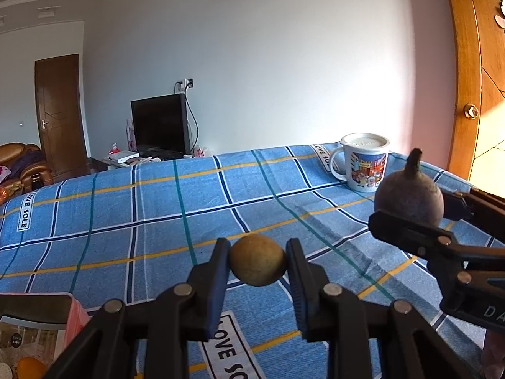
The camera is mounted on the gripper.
Prompt: If you crop this photo from the top edge downward, is the printed mug at (365, 151) the last of the two to be cut away, compared with the small yellow-brown round fruit at (256, 260)?
Response: no

Prompt: If you guide a person facing the camera toward the printed mug at (365, 151) by clock directions, with 12 straight ahead, is it closer to 3 o'clock or 9 o'clock?
Response: 9 o'clock

Prompt: If the small yellow-brown round fruit at (256, 260) tows the printed mug at (365, 151) behind it, which way is the pair heading in the image, left or right?
Response: left

Prompt: With depth measured from the camera, does `depth(the small yellow-brown round fruit at (256, 260)) > depth(the printed mug at (365, 151))` hold?
Response: no

Prompt: If the arm reached for the image centre instead of the blue checked cloth at (127, 234), which way would it need to shift to reach the blue checked cloth at (127, 234), right or left?
Response: left

Prompt: Is it false that the printed mug at (365, 151) is closer to the camera than the small yellow-brown round fruit at (256, 260)?
Response: yes

